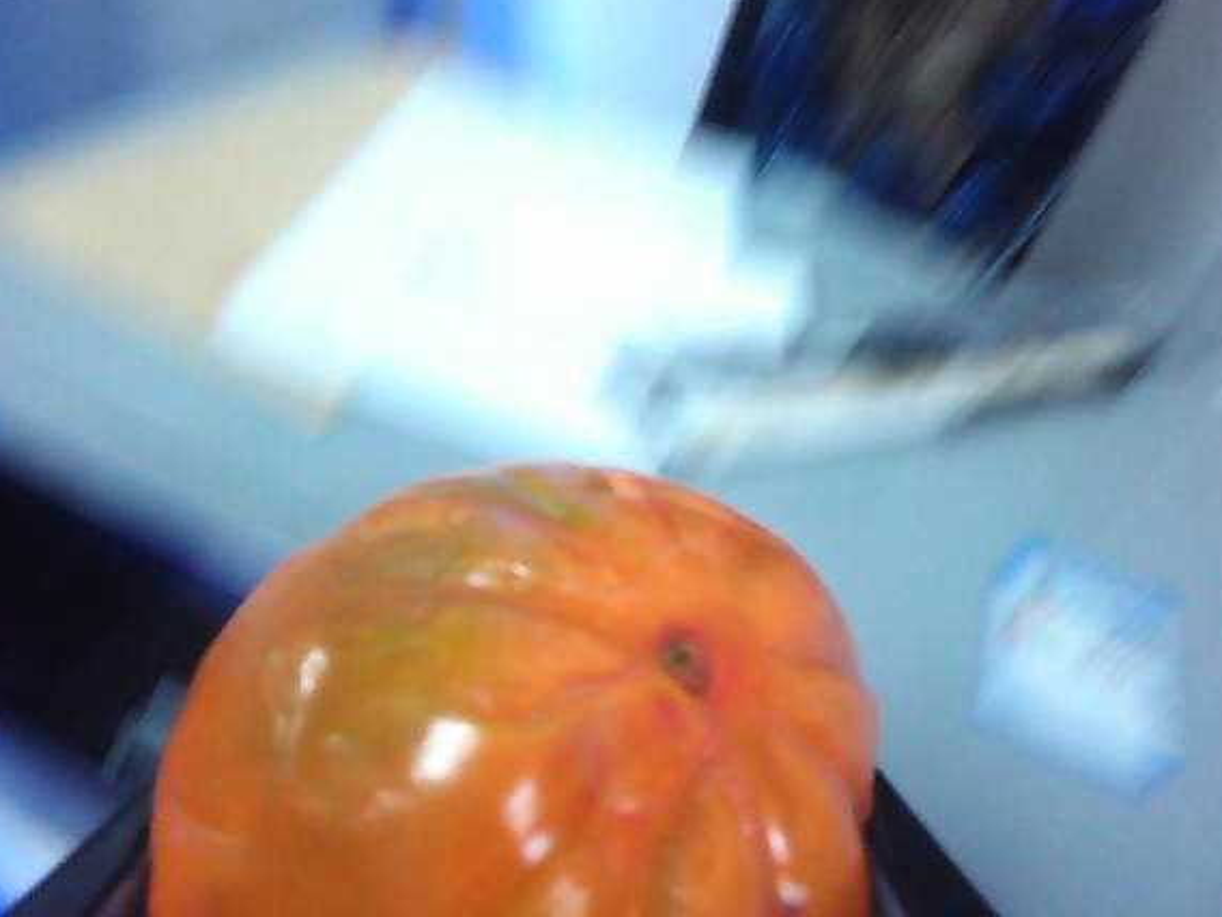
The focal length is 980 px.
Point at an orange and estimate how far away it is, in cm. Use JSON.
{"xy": [526, 715], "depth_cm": 8.0}
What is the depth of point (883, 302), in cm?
41.4
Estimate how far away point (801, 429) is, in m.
0.323
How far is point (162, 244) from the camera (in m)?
0.330
